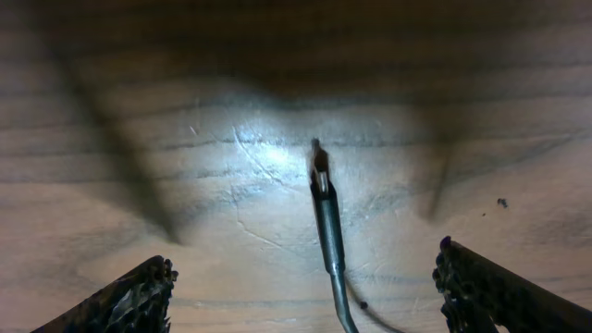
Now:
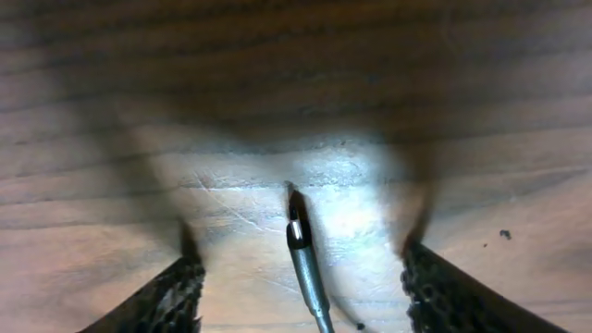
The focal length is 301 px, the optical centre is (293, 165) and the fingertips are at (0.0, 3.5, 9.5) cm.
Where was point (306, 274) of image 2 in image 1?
[328, 224]
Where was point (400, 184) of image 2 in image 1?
[416, 147]
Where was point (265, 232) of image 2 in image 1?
[287, 194]
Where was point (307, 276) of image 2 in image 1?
[329, 226]
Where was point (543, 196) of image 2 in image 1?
[534, 164]
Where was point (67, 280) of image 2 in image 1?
[86, 246]
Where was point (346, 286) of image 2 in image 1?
[355, 257]
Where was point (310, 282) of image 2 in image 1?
[331, 234]
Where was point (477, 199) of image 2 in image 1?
[479, 165]
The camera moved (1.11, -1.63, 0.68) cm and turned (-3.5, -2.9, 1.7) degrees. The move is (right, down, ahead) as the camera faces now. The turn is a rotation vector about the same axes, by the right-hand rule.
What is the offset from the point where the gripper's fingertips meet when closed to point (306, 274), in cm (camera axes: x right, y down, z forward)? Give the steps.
Match in image 1: (328, 224)
Lens distortion: small
With the camera's turn undone = (328, 224) rotated by (3.5, 2.9, -1.7) degrees = (345, 204)
Disparity in y = 204 - 274 = -70 px
Pixels from centre = 204 - 165 = 39 px
Depth = (focal length * move down - pixels from centre * move ahead) / disparity = (301 * (-1.63) - 39 * 0.68) / (-70) = (-490.63 - 26.52) / (-70) = -517.15 / (-70) = 7.4 cm
Right of the camera = (x - centre x) * depth / focal length = (306 - 293) * 7.4 / 301 = 0.3 cm
Down from the camera = (y - centre y) * depth / focal length = (274 - 165) * 7.4 / 301 = 2.7 cm
Offset = (right, down, depth) - fingertips = (0.3, 2.7, 7.4) - (0.0, 3.5, 9.5) = (0.3, -0.8, -2.1) cm
Between the fingers? maybe
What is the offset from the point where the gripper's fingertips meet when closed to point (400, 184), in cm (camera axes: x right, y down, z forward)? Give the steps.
Match in image 1: (416, 147)
Lens distortion: small
With the camera's turn undone = (416, 147) rotated by (3.5, 2.9, -1.7) degrees = (434, 124)
Disparity in y = 124 - 184 = -60 px
Pixels from centre = 124 - 165 = -41 px
Depth = (focal length * move down - pixels from centre * move ahead) / disparity = (301 * (-1.63) - (-41) * 0.68) / (-60) = (-490.63 - (-27.88)) / (-60) = -462.75 / (-60) = 7.7 cm
Right of the camera = (x - centre x) * depth / focal length = (400 - 293) * 7.7 / 301 = 2.7 cm
Down from the camera = (y - centre y) * depth / focal length = (184 - 165) * 7.7 / 301 = 0.5 cm
Offset = (right, down, depth) - fingertips = (2.7, 0.5, 7.7) - (0.0, 3.5, 9.5) = (2.7, -3.0, -1.8) cm
Between the fingers? no
